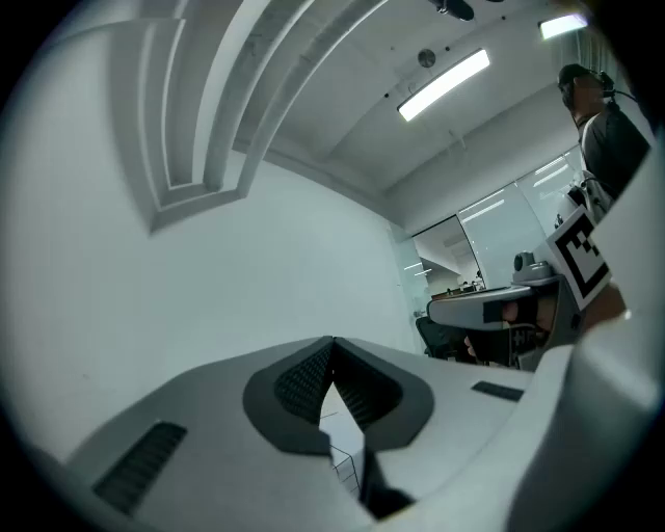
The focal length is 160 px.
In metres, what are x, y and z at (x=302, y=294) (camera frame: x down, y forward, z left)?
(0.207, 1.053, 0.206)

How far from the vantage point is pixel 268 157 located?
1.48 meters

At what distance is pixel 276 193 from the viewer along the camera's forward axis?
48.00 inches

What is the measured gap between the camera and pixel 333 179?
7.030ft

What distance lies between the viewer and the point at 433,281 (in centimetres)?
408.8

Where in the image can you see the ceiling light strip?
[444,83]

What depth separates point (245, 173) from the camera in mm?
842

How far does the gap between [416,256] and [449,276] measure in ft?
6.83

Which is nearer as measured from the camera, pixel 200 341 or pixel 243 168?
pixel 200 341

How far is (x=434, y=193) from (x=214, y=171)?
324.1 cm

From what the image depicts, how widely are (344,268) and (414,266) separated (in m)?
1.61

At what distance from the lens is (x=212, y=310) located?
68.4cm

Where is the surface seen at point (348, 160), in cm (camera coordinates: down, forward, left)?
(-184.2, 246.6, -27.7)

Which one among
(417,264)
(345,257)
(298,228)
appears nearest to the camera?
(298,228)

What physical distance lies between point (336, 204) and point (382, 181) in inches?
76.94

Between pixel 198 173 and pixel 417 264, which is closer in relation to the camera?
pixel 198 173

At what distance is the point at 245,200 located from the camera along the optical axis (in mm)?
1020

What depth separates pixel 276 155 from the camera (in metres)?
1.58
